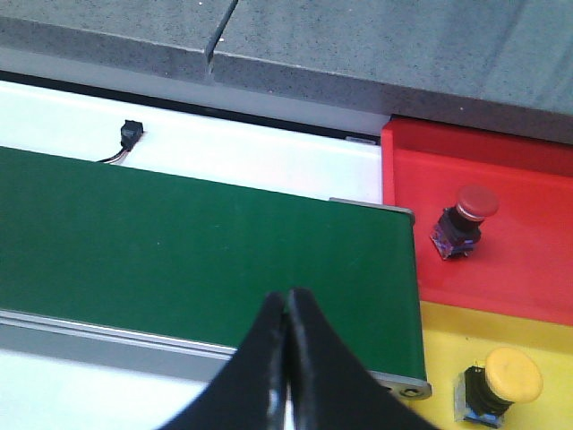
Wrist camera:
The correct sideways move for the gripper to line up with the red tray located at (517, 270) is to the right.
Along the image's vertical axis, the yellow button located at (514, 378) is displaced from the red-capped button located at (478, 203) in this direction: down.
Relative to the red tray located at (517, 270), the red-capped button located at (478, 203) is, in the camera's directions, 58 mm to the left, 66 mm up and 46 mm back.
